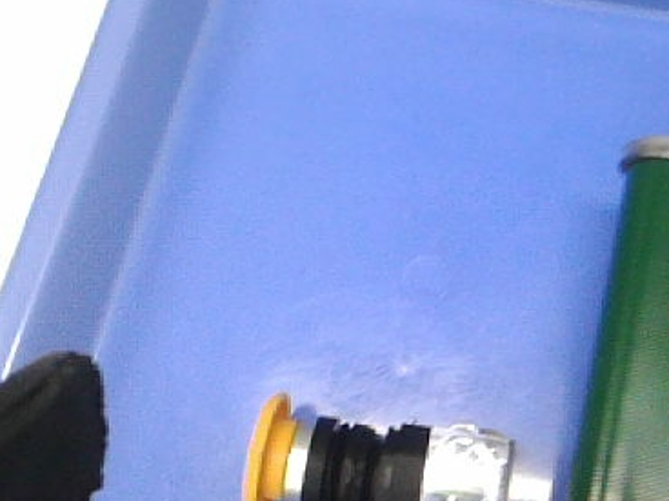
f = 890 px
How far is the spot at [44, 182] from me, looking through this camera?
29.4 centimeters.
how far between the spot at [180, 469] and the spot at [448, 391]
9.0 centimeters.
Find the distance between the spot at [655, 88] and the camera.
29.6 centimeters.
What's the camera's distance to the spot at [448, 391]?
28.8 centimeters.
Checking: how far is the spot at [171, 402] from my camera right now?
30.4 centimeters.
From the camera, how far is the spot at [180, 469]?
29.7 centimeters.
